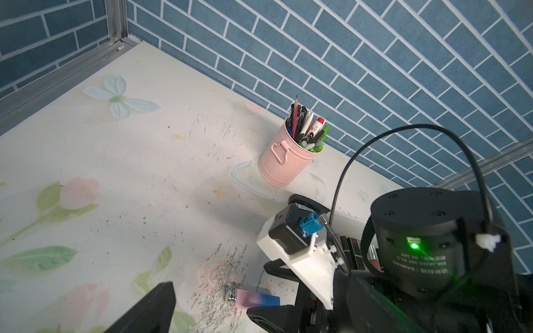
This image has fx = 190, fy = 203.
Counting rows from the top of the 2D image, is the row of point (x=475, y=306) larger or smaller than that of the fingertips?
larger
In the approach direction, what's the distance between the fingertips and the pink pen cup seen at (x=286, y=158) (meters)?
0.270
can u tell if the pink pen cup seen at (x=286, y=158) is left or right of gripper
right
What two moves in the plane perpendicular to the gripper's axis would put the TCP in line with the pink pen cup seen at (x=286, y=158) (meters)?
0.049 right, 0.042 down
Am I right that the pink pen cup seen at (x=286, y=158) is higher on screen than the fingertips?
yes
